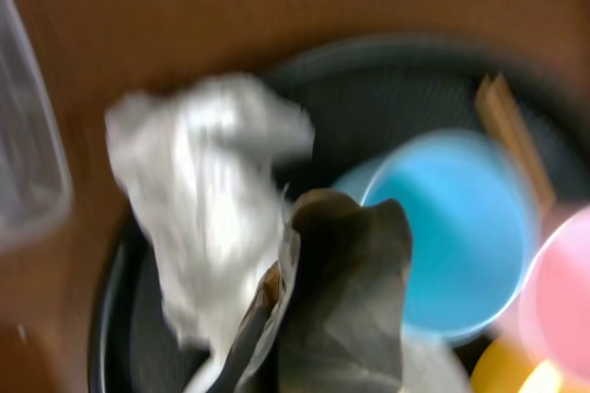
Give the sideways, vertical and forward/back distances from the fingertips to the shallow black tray at pixel [382, 88]. (in mm)
Answer: right by 66 / up by 36 / forward by 159
